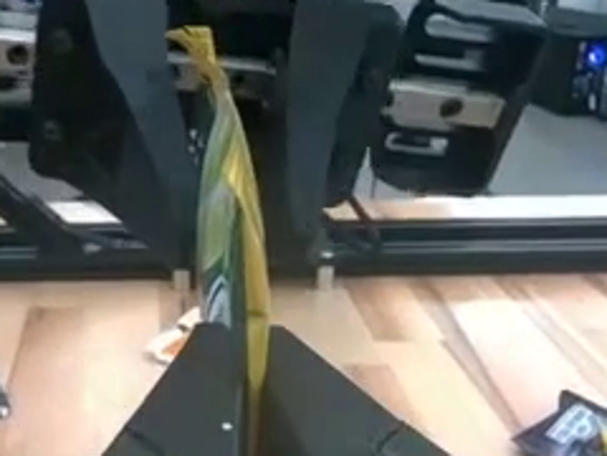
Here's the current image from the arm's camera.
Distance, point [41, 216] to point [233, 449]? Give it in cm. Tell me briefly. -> Point [233, 449] lies at a distance from point [41, 216] of about 54.6 cm.
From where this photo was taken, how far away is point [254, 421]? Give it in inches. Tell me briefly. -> The distance from the camera to point [254, 421] is 3.3 in.
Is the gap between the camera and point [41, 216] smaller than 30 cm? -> no
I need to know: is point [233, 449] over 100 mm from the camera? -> no
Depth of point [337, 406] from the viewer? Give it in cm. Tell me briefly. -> The camera is separated from point [337, 406] by 8.2 cm.
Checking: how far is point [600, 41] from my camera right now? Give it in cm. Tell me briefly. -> In camera coordinates, point [600, 41] has a depth of 481.1 cm.
